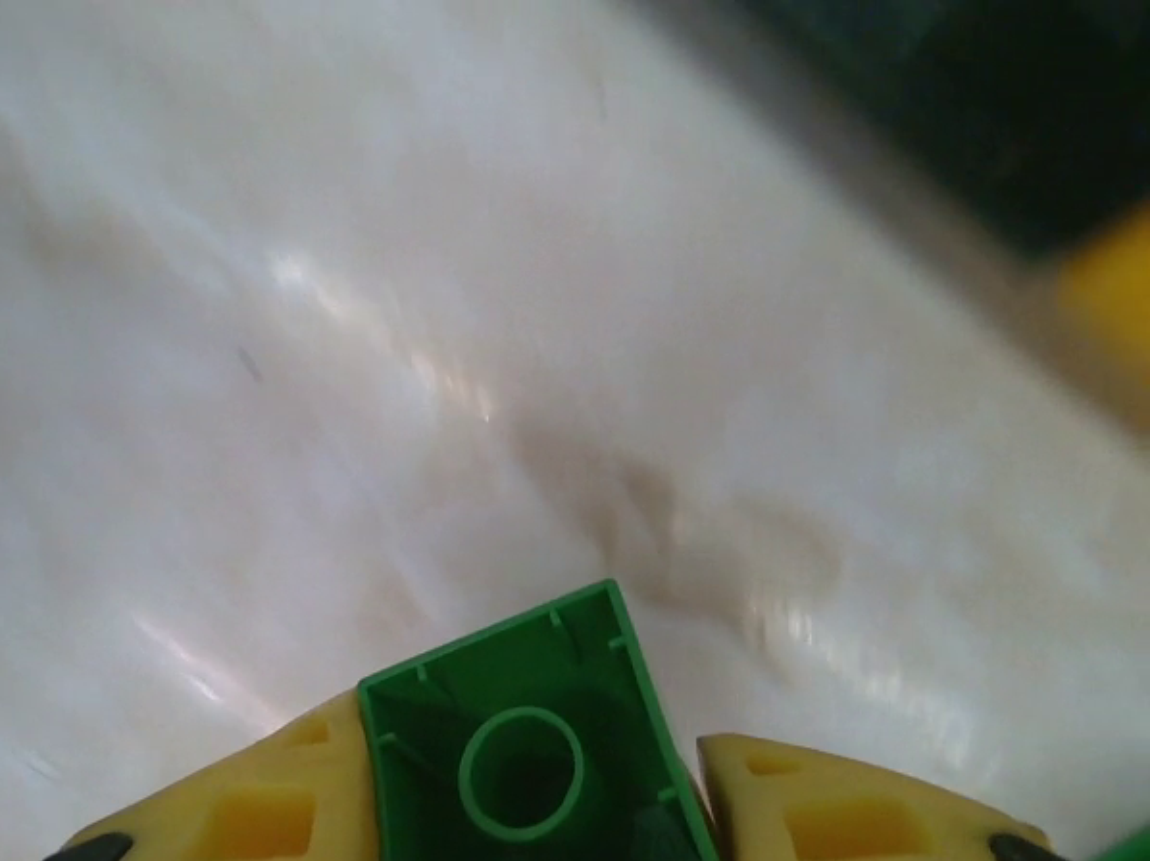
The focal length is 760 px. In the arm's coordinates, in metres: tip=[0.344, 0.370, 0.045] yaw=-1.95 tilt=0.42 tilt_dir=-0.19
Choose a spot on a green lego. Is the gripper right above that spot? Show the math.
Green lego: at (531, 771)
Spot straight below the gripper: (540, 755)
Error right in the picture ≈ 0.001 m
Error up in the picture ≈ 0.001 m
Picture right, in the arm's axes = (cos(yaw), sin(yaw)) = (cos(-1.95), sin(-1.95)) = (-0.370, -0.929)
Picture up, in the arm's axes = (-sin(yaw), cos(yaw)) = (0.929, -0.370)
Move = error right × picture right + error up × picture up = 0.001 × (-0.370, -0.929) + 0.001 × (0.929, -0.370) = (0.001, -0.001) m
New position = tip + move = (0.344, 0.370) + (0.001, -0.001) = (0.345, 0.369) m
Length of the move = √(0.001² + (-0.001)²) = 0.001 m
Lined up (within 0.02 m)? 0.001 < 0.02, so yes
